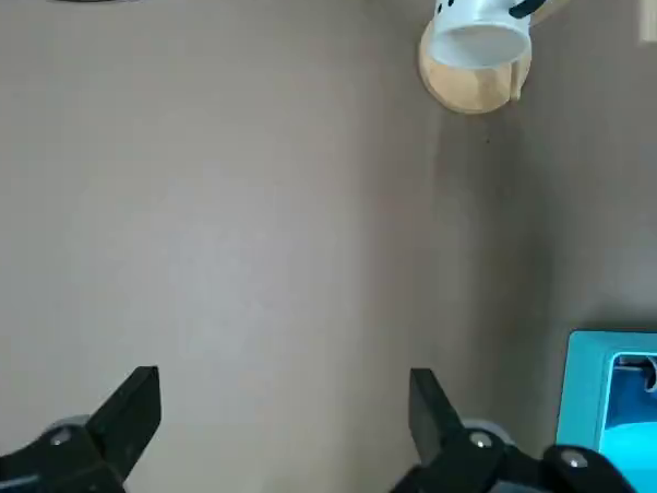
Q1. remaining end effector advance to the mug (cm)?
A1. 24.5

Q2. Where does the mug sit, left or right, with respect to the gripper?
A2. right

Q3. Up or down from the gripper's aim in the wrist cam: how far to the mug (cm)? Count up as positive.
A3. +22.4

